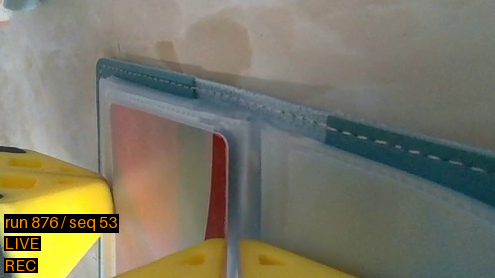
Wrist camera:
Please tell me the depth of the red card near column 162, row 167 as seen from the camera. ~12.7 cm
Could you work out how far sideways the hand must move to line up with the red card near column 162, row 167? 2.3 cm to the left
